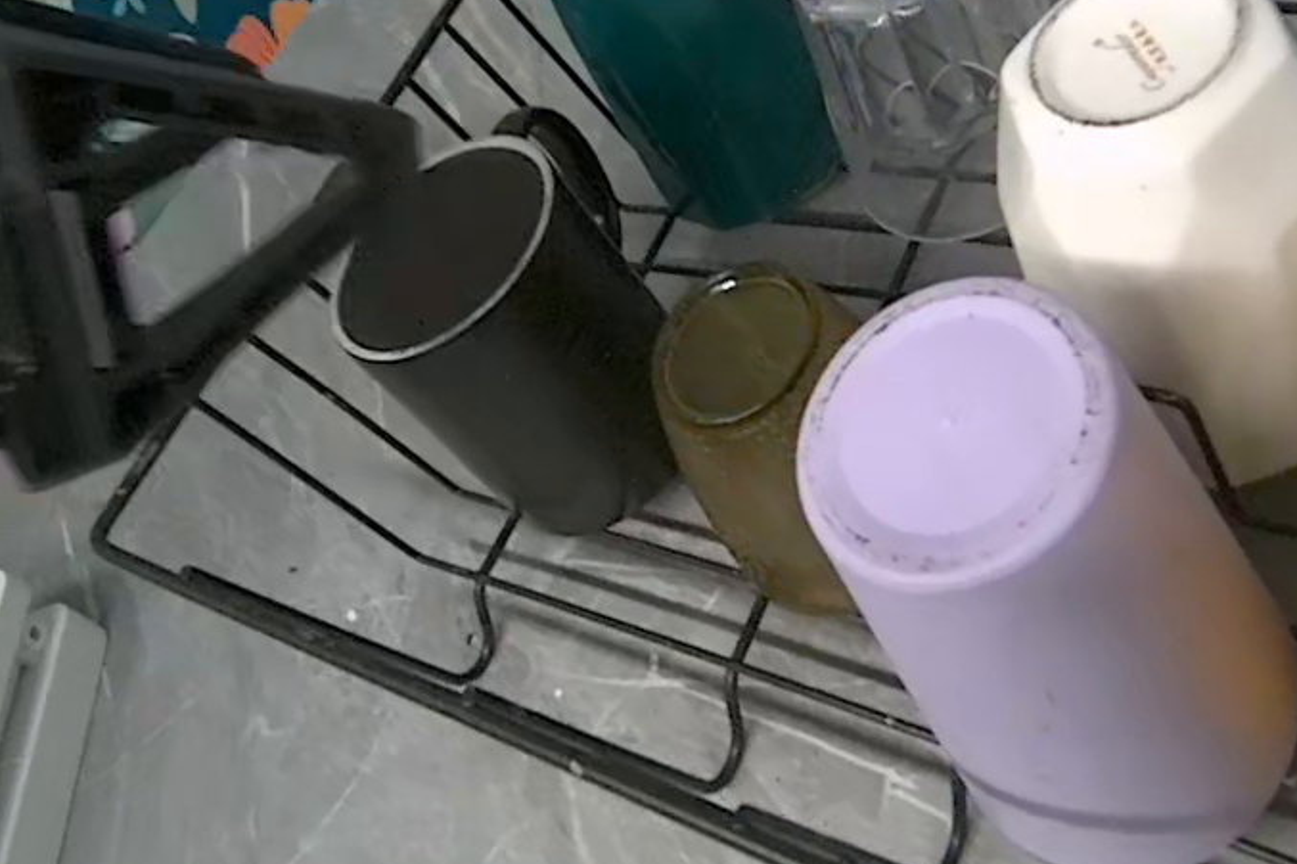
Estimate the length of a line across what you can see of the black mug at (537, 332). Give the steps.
True size ≈ 7.4 cm
Opposite edges: (435, 435), (619, 251)
Size in pixels = √((619 − 435)² + (435 − 251)²) = 260 px
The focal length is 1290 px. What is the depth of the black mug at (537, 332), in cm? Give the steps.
Distance = focal length × true size / size in pixels = 1290 × 7.4 / 260 = 36.7 cm
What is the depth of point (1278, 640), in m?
0.299
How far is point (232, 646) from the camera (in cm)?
51.1
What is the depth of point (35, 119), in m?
0.211
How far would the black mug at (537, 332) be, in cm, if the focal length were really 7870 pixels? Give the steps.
Distance = focal length × true size / size in pixels = 7870 × 7.4 / 260 = 224.0 cm
